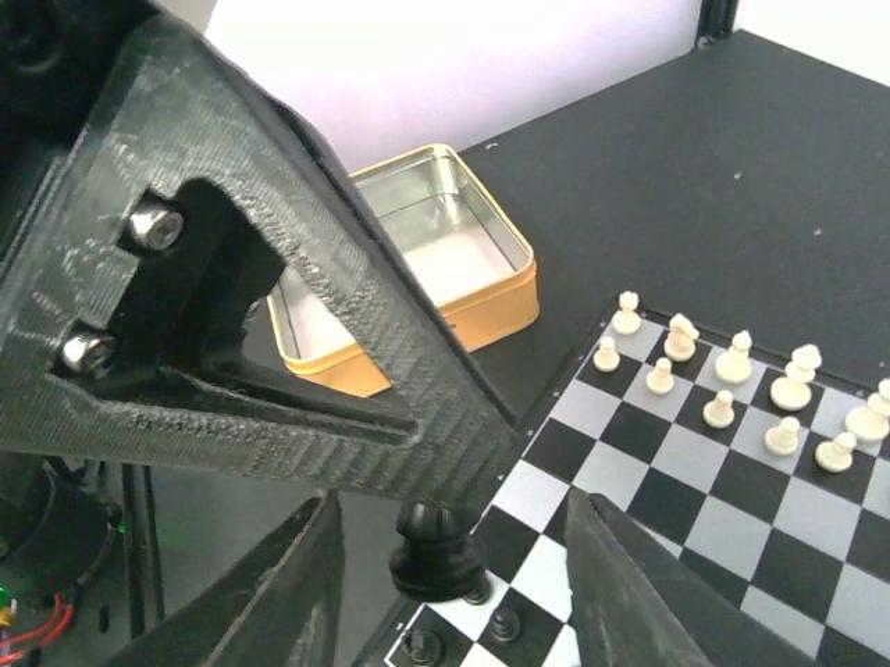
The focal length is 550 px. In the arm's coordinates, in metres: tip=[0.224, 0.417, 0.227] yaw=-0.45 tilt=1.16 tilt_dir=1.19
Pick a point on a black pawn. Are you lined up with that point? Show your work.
Black pawn: at (422, 645)
Where the gripper would land if it went straight down: (455, 524)
Error right in the picture ≈ -0.050 m
Error up in the picture ≈ 0.019 m, ignoring height (the point only appears below the landing spot because of the viewpoint)
Picture right, in the arm's axes = (cos(yaw), sin(yaw)) = (cos(-0.45), sin(-0.45)) = (0.900, -0.435)
Picture up, in the arm's axes = (-sin(yaw), cos(yaw)) = (0.435, 0.900)
Move = error right × picture right + error up × picture up = -0.050 × (0.900, -0.435) + 0.019 × (0.435, 0.900) = (-0.037, 0.039) m
New position = tip + move = (0.224, 0.417) + (-0.037, 0.039) = (0.187, 0.456) m
Distance to move = √((-0.037)² + 0.039²) = 0.054 m
Lined up (within 0.02 m)? 0.054 ≥ 0.02, so no
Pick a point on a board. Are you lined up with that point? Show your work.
Board: at (786, 535)
Where the gripper would land if it went straight down: (455, 524)
Error right in the picture ≈ 0.133 m
Error up in the picture ≈ 0.061 m, ignoring height (the point only appears below the landing spot because of the viewpoint)
Picture right, in the arm's axes = (cos(yaw), sin(yaw)) = (cos(-0.45), sin(-0.45)) = (0.900, -0.435)
Picture up, in the arm's axes = (-sin(yaw), cos(yaw)) = (0.435, 0.900)
Move = error right × picture right + error up × picture up = 0.133 × (0.900, -0.435) + 0.061 × (0.435, 0.900) = (0.146, -0.003) m
New position = tip + move = (0.224, 0.417) + (0.146, -0.003) = (0.370, 0.414) m
Distance to move = √(0.146² + (-0.003)²) = 0.146 m
Lined up (within 0.02 m)? 0.146 ≥ 0.02, so no
